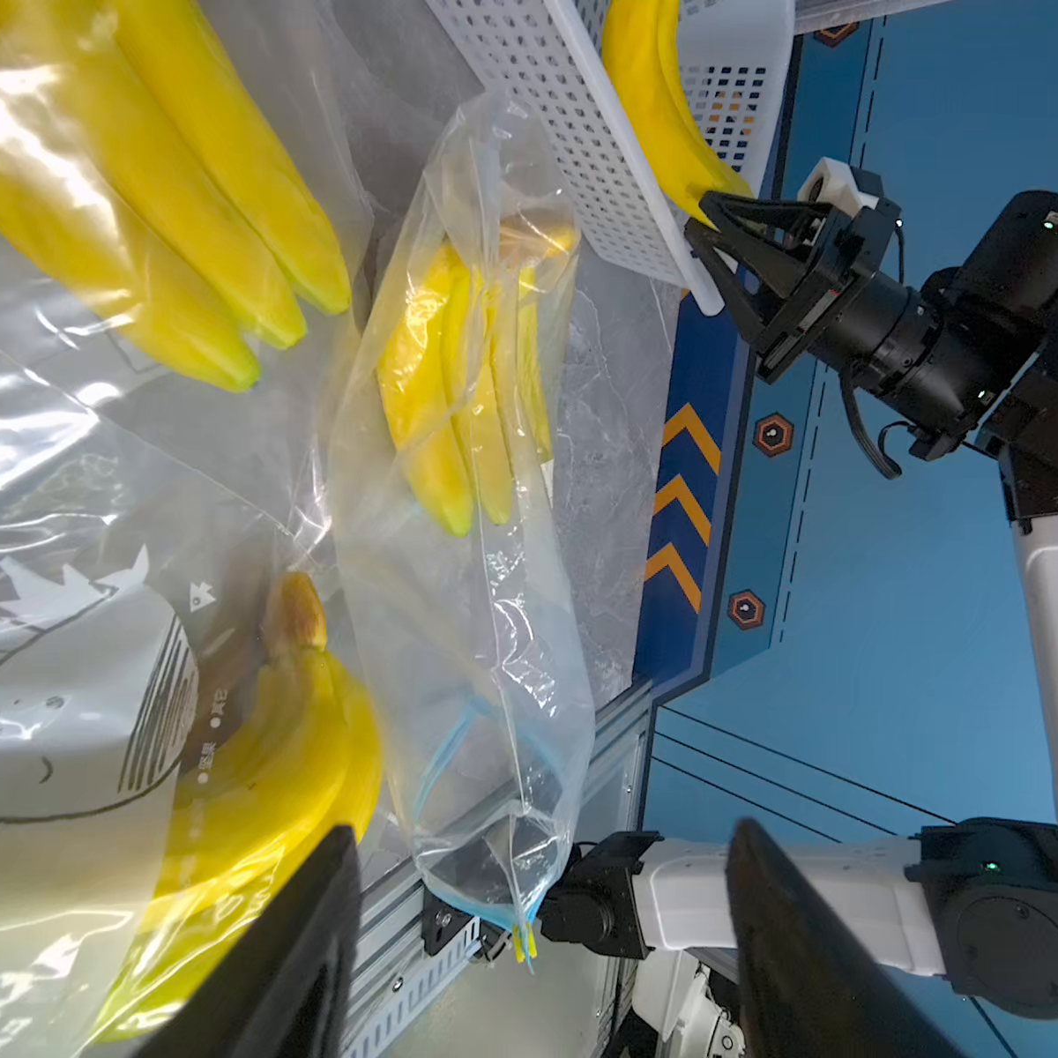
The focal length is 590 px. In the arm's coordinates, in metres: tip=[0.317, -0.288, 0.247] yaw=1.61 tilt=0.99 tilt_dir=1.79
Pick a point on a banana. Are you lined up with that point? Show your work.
Banana: pixel (176, 53)
Spot straight below the gripper: (68, 575)
Error right in the picture ≈ 0.061 m
Error up in the picture ≈ 0.154 m
Picture right, in the arm's axes = (cos(yaw), sin(yaw)) = (cos(1.61), sin(1.61)) = (-0.039, 0.999)
Picture up, in the arm's axes = (-sin(yaw), cos(yaw)) = (-0.999, -0.039)
Move = error right × picture right + error up × picture up = 0.061 × (-0.039, 0.999) + 0.154 × (-0.999, -0.039) = (-0.156, 0.055) m
Target = tip + move = (0.317, -0.288) + (-0.156, 0.055) = (0.161, -0.233) m
Distance to move = √((-0.156)² + 0.055²) = 0.165 m
Lined up (within 0.02 m)? 0.165 ≥ 0.02, so no
